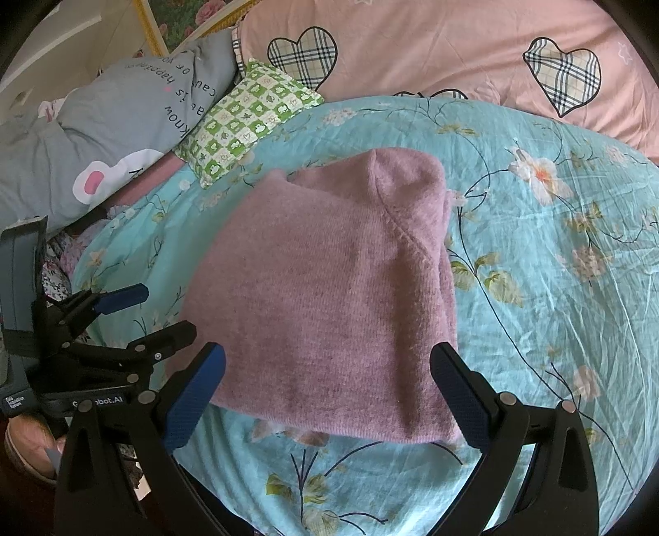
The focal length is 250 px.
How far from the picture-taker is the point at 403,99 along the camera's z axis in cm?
43.0

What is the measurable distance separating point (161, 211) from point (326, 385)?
55.3 cm

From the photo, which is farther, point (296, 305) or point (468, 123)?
point (468, 123)

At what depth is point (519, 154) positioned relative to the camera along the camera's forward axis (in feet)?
0.917

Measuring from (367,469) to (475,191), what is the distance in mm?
320

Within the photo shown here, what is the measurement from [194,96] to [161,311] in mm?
553

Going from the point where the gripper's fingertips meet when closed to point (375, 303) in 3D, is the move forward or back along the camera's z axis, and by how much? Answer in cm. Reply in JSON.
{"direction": "forward", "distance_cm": 2.8}

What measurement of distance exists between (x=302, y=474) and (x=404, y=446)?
0.249 ft

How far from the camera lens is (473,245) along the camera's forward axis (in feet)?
0.766

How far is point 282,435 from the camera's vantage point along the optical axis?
6.58 inches

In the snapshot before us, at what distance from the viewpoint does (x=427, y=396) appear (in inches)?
5.08

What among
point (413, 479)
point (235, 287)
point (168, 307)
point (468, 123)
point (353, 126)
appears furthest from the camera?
point (353, 126)

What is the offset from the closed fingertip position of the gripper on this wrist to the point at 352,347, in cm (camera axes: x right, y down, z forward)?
(1.4, 0.6, 1.8)

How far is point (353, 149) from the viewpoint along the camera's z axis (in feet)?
1.279

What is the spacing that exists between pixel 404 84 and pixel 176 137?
1.756 ft

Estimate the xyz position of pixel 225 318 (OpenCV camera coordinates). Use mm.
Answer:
(-79, 32, 183)

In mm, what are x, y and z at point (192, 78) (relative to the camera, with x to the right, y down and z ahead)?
(-359, -524, 455)

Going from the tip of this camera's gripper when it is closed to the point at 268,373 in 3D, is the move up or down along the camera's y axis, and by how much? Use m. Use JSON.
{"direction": "down", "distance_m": 0.026}

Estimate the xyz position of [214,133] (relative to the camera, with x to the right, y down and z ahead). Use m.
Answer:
(-0.279, -0.350, 0.516)

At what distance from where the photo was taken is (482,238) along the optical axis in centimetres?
23.6

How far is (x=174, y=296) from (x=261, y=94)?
534 millimetres

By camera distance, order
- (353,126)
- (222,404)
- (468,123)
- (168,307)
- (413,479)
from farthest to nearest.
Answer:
(353,126) → (468,123) → (168,307) → (222,404) → (413,479)

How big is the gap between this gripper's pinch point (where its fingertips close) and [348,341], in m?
0.023

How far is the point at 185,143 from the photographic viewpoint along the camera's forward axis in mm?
544

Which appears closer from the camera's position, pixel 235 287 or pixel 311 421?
pixel 311 421

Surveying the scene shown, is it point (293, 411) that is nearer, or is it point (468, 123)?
point (293, 411)

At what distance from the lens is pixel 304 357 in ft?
0.497
